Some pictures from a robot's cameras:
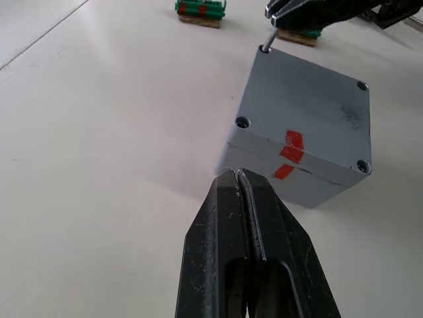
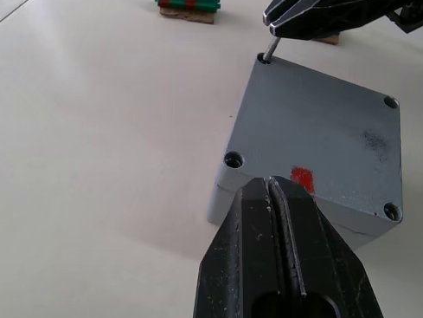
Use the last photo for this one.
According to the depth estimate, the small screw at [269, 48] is 16 cm from the camera.
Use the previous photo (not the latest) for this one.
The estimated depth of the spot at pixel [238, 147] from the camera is 14 cm.
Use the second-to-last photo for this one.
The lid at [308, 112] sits 15 cm from the camera.
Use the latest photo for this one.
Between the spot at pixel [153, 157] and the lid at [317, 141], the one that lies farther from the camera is the spot at pixel [153, 157].
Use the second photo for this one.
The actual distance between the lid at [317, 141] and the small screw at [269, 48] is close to 5 cm.
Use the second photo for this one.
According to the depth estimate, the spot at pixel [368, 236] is 14 cm from the camera.
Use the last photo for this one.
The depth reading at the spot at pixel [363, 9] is 14 cm.
